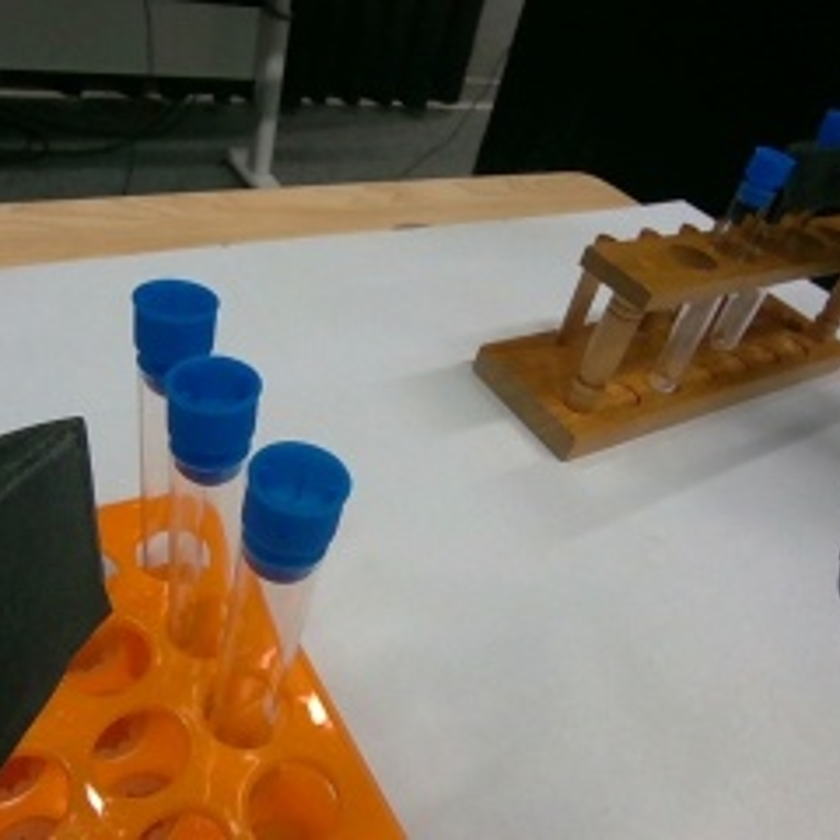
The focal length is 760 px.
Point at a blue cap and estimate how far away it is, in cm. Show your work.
Position in the image: (211, 379)
Edge pixels: (213, 358), (213, 484)
Size in the image = 484 - 358 = 126 px
True size ≈ 2.3 cm
Depth = focal length × true size / size in the image = 760 × 2.3 / 126 = 13.9 cm
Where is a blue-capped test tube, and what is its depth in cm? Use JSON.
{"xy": [299, 474], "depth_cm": 12.2}
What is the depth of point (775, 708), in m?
0.253
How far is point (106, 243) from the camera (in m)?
0.412
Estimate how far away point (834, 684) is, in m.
0.267
